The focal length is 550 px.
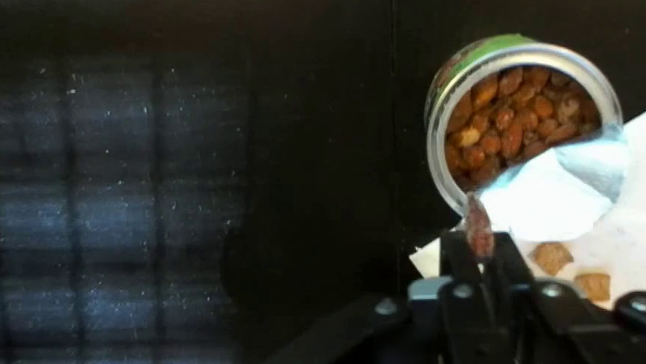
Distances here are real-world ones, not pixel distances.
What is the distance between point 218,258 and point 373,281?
0.10 metres

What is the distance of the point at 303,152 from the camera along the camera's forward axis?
31.8 cm

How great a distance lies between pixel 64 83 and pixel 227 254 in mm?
132

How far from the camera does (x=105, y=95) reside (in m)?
0.32

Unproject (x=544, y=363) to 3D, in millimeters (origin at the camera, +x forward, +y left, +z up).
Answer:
(112, -47, -39)

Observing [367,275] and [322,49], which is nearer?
[322,49]

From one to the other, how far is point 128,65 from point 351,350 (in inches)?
10.16

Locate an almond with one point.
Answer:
[479, 220]

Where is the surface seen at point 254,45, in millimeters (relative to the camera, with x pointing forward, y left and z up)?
(302, 36, 73)

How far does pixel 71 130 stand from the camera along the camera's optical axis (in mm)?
334

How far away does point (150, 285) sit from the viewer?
36.3 centimetres

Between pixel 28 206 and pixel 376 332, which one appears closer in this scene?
pixel 376 332

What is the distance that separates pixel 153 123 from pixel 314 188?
0.10 meters

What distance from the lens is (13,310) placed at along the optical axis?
15.01 inches

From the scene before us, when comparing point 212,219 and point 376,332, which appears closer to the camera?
point 376,332

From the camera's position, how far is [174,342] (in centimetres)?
37.5

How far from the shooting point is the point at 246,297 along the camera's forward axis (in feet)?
1.17

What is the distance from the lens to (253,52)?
0.30m
